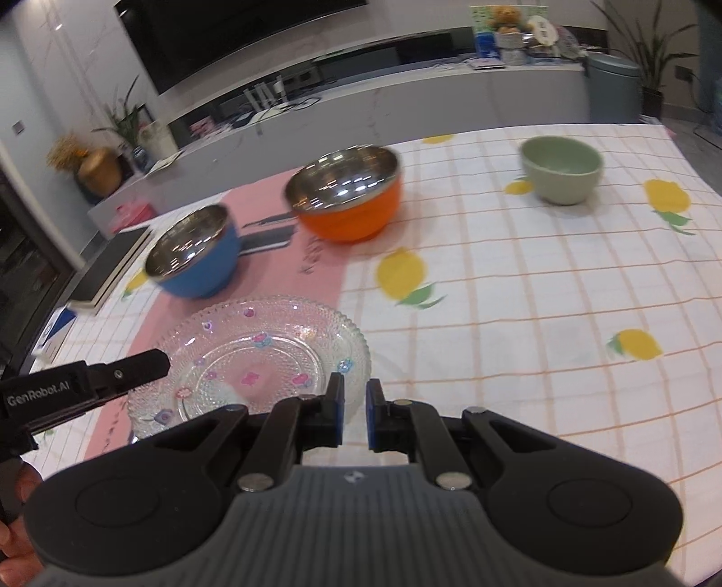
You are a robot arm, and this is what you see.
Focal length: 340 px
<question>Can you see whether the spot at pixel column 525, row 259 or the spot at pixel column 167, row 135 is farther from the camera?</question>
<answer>the spot at pixel column 167, row 135</answer>
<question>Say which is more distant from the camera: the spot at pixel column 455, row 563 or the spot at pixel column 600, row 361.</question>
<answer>the spot at pixel column 600, row 361</answer>
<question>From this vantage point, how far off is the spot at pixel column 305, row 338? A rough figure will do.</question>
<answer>195 mm</answer>
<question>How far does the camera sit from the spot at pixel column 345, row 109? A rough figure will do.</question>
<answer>1362 mm</answer>
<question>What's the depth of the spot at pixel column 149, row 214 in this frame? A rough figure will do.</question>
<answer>1855 mm</answer>
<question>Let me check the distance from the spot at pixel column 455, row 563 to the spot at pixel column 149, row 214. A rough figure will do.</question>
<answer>2357 mm</answer>
